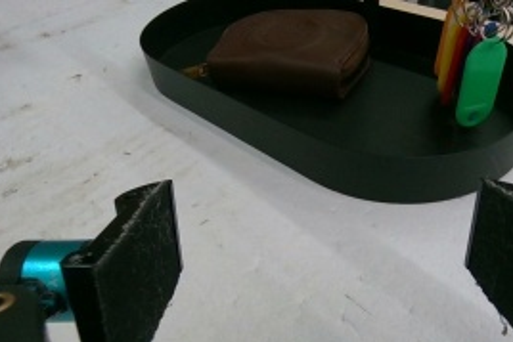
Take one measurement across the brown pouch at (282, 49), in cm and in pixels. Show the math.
Physical span ≈ 10.7 cm
Endpoints: (217, 44), (366, 56)
Span in pixels = sqrt((366 - 217)^2 + (56 - 44)^2) = 149 px
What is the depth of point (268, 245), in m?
0.198
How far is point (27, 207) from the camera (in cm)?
23.3
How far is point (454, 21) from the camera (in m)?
0.221
